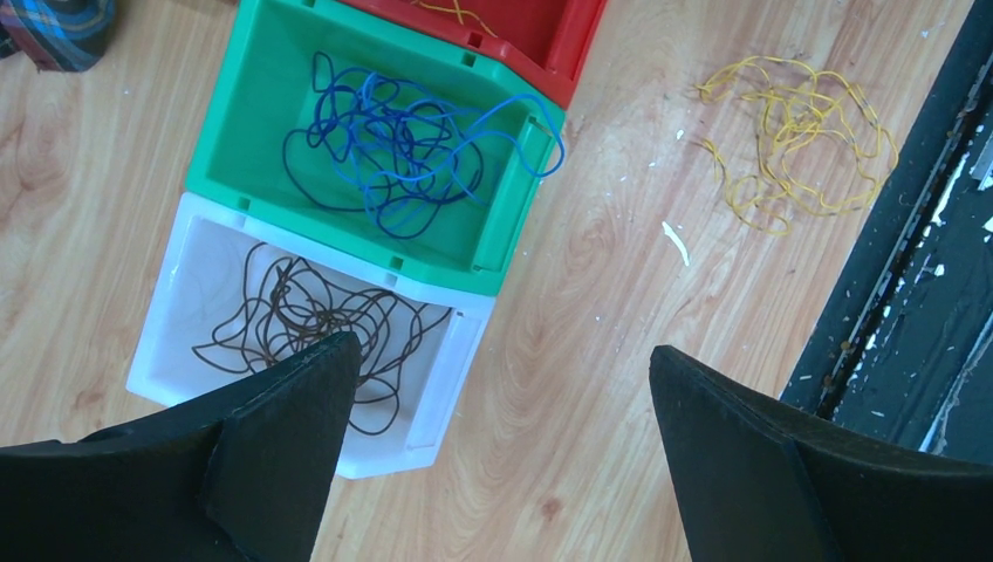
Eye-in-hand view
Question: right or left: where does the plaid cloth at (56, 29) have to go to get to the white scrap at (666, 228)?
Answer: Right.

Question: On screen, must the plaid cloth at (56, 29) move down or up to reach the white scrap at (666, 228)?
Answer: Down.

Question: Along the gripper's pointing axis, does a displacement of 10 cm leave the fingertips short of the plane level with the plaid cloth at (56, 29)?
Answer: Yep.

